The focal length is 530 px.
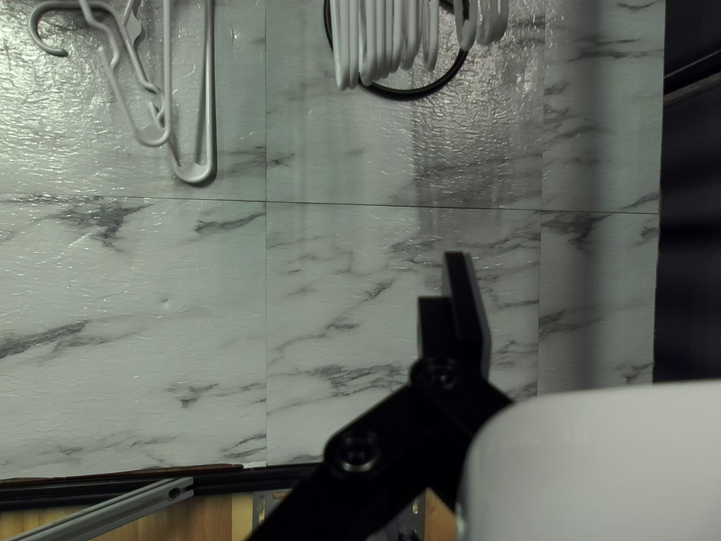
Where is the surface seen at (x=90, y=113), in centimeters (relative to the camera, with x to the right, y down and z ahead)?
(-25.9, -15.1, 53.1)

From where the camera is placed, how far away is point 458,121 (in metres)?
0.587

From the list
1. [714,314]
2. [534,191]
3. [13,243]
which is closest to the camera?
[13,243]

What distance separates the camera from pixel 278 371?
0.567 meters

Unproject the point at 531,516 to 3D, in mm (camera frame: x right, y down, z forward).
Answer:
(20, 29, 61)

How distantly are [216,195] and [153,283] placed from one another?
0.352 feet

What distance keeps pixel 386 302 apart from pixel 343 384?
10.0cm

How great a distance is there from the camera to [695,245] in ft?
2.339

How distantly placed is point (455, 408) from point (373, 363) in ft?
1.620

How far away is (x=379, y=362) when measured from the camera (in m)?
0.582

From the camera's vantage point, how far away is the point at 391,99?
57.6 centimetres

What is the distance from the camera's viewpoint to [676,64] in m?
0.752

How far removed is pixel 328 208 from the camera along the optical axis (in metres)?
0.569

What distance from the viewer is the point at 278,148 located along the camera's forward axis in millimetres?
559

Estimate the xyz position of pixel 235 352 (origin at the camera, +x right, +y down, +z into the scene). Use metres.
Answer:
(-0.129, 0.085, 0.560)

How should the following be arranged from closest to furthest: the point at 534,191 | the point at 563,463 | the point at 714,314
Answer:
the point at 563,463 → the point at 534,191 → the point at 714,314

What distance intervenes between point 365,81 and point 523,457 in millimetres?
545

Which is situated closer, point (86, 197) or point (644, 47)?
point (86, 197)

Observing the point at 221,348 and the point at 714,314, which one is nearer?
the point at 221,348

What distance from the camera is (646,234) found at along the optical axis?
628 millimetres

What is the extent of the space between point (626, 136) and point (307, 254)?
15.94 inches

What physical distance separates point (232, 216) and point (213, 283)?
7.1 centimetres

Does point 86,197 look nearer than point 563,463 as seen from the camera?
No
